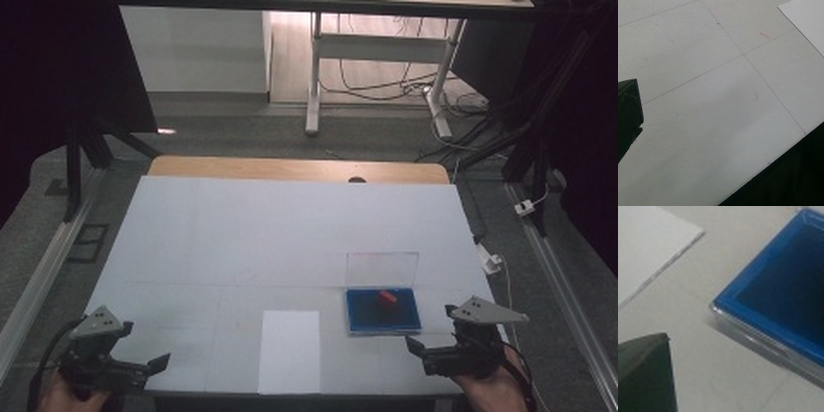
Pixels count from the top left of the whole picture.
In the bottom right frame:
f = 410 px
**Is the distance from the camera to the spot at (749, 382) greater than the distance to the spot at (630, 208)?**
No

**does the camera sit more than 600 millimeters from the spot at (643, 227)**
No

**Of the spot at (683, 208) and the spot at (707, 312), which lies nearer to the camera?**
The spot at (707, 312)

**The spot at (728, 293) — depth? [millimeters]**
224 millimeters

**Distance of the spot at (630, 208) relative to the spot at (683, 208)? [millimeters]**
38 millimeters

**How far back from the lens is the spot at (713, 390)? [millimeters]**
212 millimeters

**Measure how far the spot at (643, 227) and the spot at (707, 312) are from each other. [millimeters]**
90 millimeters

